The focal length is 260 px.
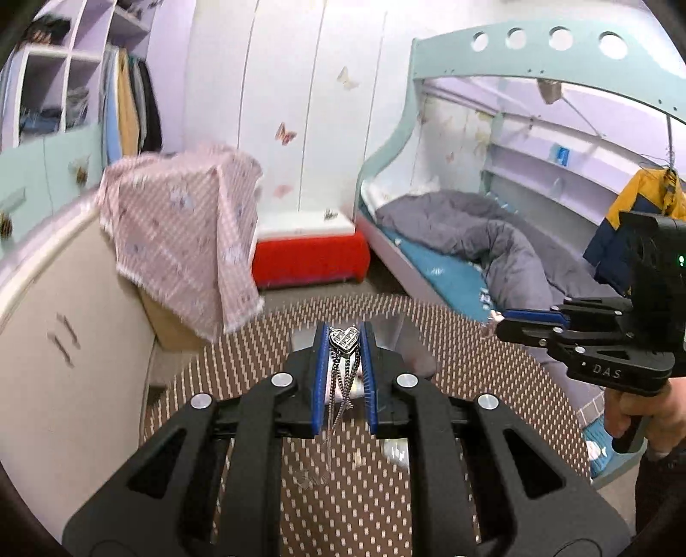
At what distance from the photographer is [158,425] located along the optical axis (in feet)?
0.65

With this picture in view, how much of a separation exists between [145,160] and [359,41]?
4.430 feet

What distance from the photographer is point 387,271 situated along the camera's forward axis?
183.9 centimetres

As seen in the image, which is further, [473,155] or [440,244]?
[473,155]

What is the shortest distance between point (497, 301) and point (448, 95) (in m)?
1.47

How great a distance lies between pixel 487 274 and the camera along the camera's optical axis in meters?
1.07

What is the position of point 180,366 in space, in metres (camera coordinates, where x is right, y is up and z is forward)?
(-0.731, -0.455, 0.958)

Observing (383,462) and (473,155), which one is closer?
(383,462)

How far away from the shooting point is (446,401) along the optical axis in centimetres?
6.8

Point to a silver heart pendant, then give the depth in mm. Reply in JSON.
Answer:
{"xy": [344, 341], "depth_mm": 120}

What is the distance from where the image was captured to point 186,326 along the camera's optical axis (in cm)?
96.7

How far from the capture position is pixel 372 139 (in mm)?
1559

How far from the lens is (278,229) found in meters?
1.40

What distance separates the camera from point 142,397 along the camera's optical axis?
2.412ft

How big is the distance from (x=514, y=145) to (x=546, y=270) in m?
1.19

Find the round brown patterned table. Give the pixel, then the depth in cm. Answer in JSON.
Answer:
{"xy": [493, 377], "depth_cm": 31.1}

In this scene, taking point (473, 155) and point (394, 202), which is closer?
point (394, 202)

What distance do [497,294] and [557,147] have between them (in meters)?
1.28

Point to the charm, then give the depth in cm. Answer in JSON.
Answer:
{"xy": [493, 319], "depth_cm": 17.7}

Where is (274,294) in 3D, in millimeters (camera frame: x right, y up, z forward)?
(-405, -168, 1505)
